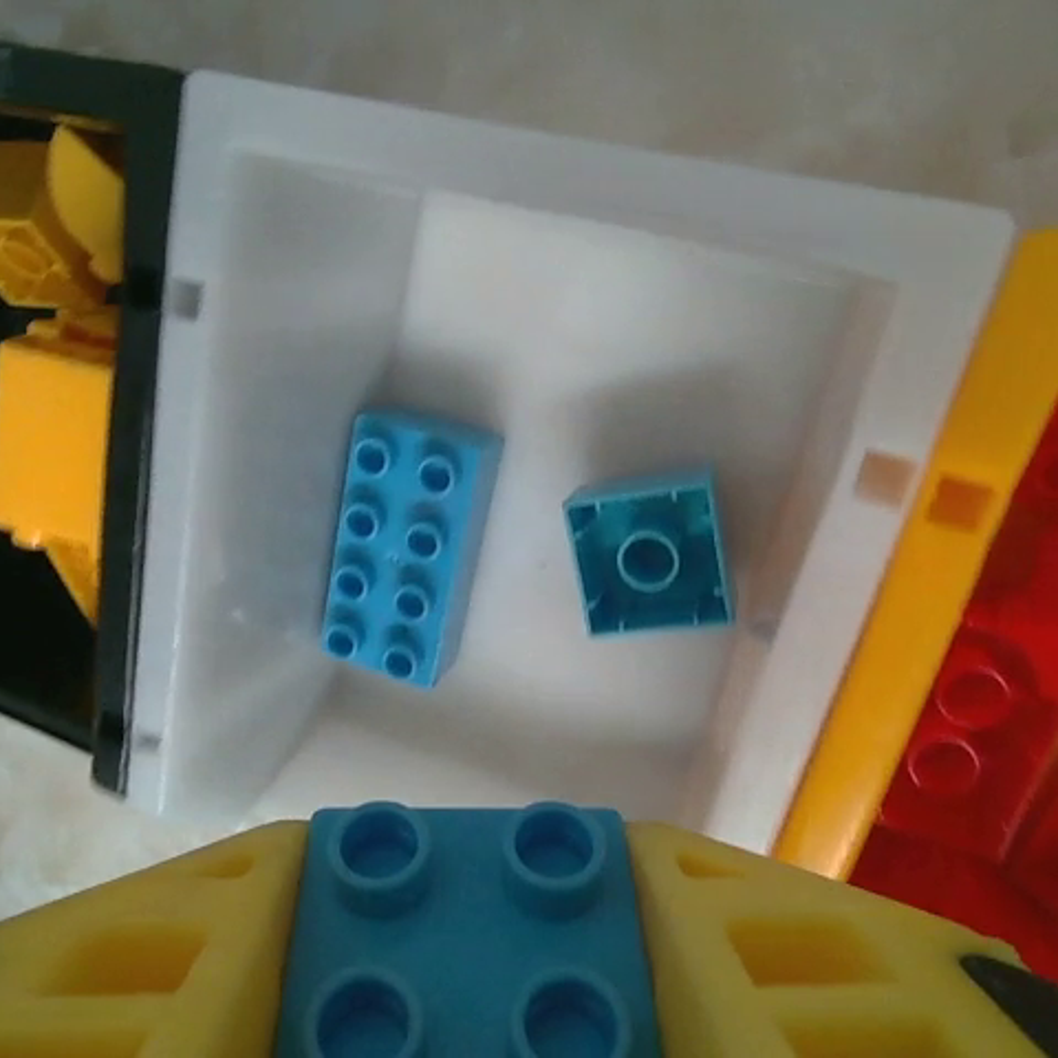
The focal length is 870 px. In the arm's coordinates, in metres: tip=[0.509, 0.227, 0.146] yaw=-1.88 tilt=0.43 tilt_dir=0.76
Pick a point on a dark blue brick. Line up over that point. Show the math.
Dark blue brick: at (470, 926)
Where the gripper would land: (464, 866)
Error right in the image ≈ 0.006 m
Error up in the image ≈ 0.004 m
Image right, in the arm's axes = (cos(yaw), sin(yaw)) = (cos(-1.88), sin(-1.88)) = (-0.304, -0.953)
Image up, in the arm's axes = (-sin(yaw), cos(yaw)) = (0.953, -0.304)
Move = error right * image right + error up * image up = 0.006 * (-0.304, -0.953) + 0.004 * (0.953, -0.304) = (0.002, -0.007) m
New position = tip + move = (0.509, 0.227) + (0.002, -0.007) = (0.511, 0.220) m
Length of the move = sqrt(0.002^2 + (-0.007)^2) = 0.007 m
Lined up before the move (within 0.02 m)? 0.007 < 0.02, so yes
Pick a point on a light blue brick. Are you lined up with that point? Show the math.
Light blue brick: at (411, 547)
Where the gripper would land: (464, 866)
Error right in the image ≈ -0.055 m
Error up in the image ≈ 0.004 m
Image right, in the arm's axes = (cos(yaw), sin(yaw)) = (cos(-1.88), sin(-1.88)) = (-0.304, -0.953)
Image up, in the arm's axes = (-sin(yaw), cos(yaw)) = (0.953, -0.304)
Move = error right * image right + error up * image up = -0.055 * (-0.304, -0.953) + 0.004 * (0.953, -0.304) = (0.021, 0.051) m
New position = tip + move = (0.509, 0.227) + (0.021, 0.051) = (0.530, 0.278) m
Length of the move = sqrt(0.021^2 + 0.051^2) = 0.055 m
Lined up (within 0.02 m)? 0.055 >= 0.02, so no
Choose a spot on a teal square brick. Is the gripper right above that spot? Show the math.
Teal square brick: at (646, 556)
Where the gripper would land: (464, 866)
Error right in the image ≈ 0.001 m
Error up in the image ≈ 0.008 m
Image right, in the arm's axes = (cos(yaw), sin(yaw)) = (cos(-1.88), sin(-1.88)) = (-0.304, -0.953)
Image up, in the arm's axes = (-sin(yaw), cos(yaw)) = (0.953, -0.304)
Move = error right * image right + error up * image up = 0.001 * (-0.304, -0.953) + 0.008 * (0.953, -0.304) = (0.007, -0.003) m
New position = tip + move = (0.509, 0.227) + (0.007, -0.003) = (0.516, 0.224) m
Length of the move = sqrt(0.007^2 + (-0.003)^2) = 0.008 m
Lined up (within 0.02 m)? 0.008 < 0.02, so yes
